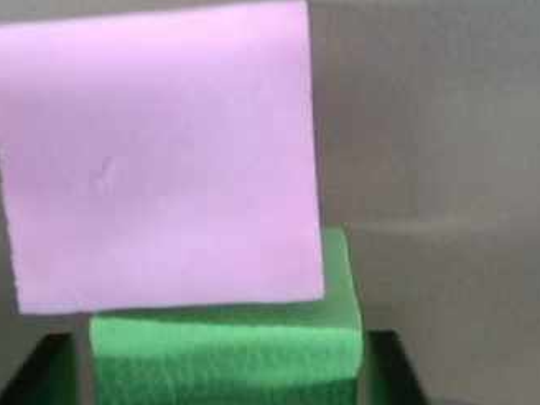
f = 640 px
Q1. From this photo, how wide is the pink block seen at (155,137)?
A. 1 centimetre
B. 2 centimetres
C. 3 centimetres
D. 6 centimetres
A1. D

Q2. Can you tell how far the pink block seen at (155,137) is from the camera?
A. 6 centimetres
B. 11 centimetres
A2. B

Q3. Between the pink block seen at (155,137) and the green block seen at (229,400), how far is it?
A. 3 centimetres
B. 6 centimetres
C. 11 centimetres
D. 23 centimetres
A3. B

